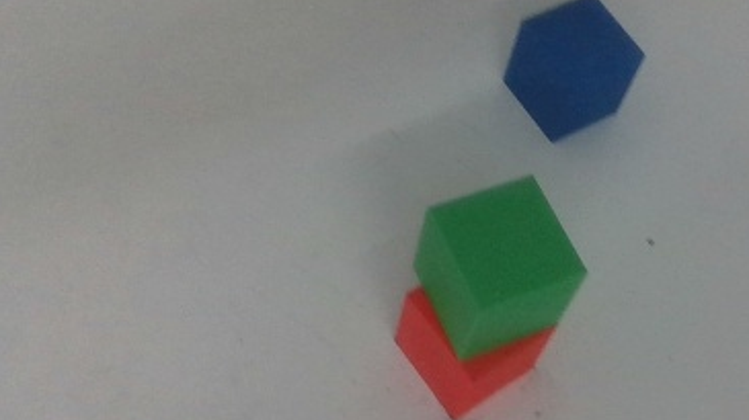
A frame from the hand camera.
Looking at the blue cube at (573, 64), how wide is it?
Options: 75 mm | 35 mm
75 mm
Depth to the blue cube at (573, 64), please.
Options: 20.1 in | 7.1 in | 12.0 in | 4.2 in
20.1 in
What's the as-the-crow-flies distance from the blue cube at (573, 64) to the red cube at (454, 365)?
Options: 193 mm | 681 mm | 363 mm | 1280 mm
193 mm
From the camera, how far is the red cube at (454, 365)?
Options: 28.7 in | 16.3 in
16.3 in
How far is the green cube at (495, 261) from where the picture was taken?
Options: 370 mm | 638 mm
370 mm
